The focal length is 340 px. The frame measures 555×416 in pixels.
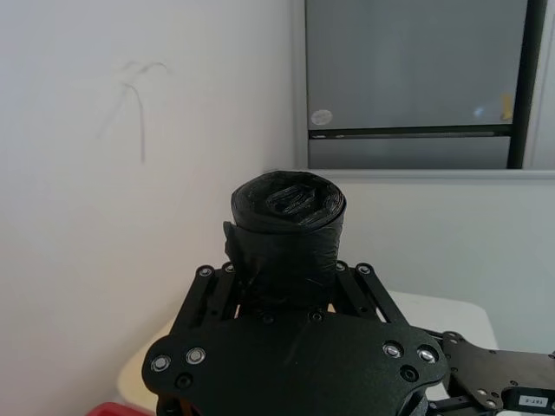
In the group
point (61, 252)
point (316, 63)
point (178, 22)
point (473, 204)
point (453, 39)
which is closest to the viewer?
point (61, 252)

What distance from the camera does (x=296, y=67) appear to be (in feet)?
3.480

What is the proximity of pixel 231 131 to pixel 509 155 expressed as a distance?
2.556ft

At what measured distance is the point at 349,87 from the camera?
1.033 metres

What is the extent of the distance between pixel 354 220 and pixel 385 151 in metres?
0.310

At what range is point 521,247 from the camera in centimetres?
74.9

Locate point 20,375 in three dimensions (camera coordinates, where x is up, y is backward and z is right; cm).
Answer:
(-17.2, -35.5, -27.0)

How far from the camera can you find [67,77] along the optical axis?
15.11 inches

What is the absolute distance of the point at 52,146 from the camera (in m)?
0.373

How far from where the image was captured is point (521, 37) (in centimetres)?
86.9

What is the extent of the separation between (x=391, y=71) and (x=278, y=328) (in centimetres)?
103.3

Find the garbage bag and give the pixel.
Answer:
(288,234)

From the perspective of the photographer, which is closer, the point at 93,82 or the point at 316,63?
the point at 93,82

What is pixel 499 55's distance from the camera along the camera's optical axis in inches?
35.16

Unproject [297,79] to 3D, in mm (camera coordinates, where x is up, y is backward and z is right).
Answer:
(417, -1071, 62)

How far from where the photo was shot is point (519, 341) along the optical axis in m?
0.797

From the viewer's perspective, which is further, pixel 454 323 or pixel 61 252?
pixel 454 323

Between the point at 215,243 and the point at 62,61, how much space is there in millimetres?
419
